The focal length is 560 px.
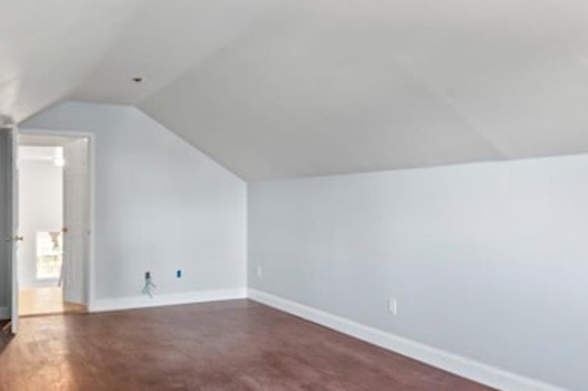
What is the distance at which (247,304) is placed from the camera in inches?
264

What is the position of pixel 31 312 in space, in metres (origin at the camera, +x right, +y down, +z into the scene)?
(-3.02, 1.35, 6.22)

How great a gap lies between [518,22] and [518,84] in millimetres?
524

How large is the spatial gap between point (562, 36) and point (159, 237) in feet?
16.6

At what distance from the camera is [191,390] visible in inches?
147

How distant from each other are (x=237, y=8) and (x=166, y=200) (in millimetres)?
3792

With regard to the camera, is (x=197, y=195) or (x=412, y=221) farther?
(x=197, y=195)

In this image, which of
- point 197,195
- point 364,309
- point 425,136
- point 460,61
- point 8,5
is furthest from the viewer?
point 197,195

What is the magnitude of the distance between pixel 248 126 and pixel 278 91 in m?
1.09

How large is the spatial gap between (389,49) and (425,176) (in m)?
1.50

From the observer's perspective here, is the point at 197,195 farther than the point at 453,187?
Yes

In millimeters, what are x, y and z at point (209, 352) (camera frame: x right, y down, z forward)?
(-712, 1319, 4658)

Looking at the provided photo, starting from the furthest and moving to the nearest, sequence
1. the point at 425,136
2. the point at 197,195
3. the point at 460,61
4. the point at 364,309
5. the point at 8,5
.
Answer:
the point at 197,195
the point at 364,309
the point at 425,136
the point at 460,61
the point at 8,5

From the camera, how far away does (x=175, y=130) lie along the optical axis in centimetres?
655

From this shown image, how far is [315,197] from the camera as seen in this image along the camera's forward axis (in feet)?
19.0

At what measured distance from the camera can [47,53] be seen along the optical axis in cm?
290

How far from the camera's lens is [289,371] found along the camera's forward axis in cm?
418

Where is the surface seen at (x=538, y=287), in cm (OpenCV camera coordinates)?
(152, 58, 365)

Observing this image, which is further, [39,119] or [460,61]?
[39,119]

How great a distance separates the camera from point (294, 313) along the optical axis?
6127mm

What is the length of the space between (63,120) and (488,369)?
4.91m

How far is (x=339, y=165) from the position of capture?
5230 millimetres

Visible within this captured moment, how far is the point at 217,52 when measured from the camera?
414 centimetres
